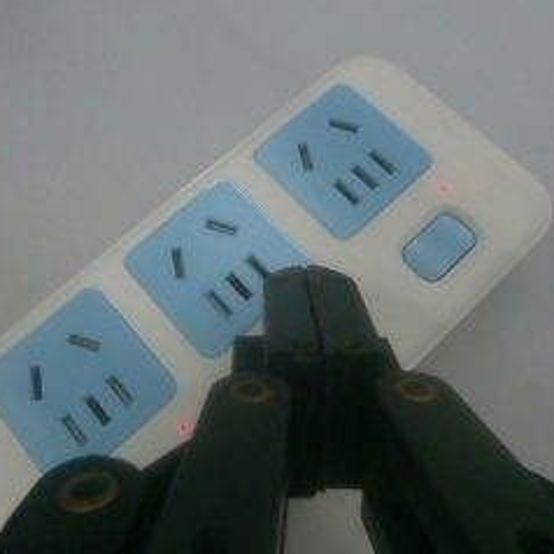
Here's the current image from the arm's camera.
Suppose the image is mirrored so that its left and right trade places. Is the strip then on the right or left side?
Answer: Right
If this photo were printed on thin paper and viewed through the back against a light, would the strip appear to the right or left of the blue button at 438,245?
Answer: Right
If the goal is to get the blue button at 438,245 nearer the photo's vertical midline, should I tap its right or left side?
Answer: Right
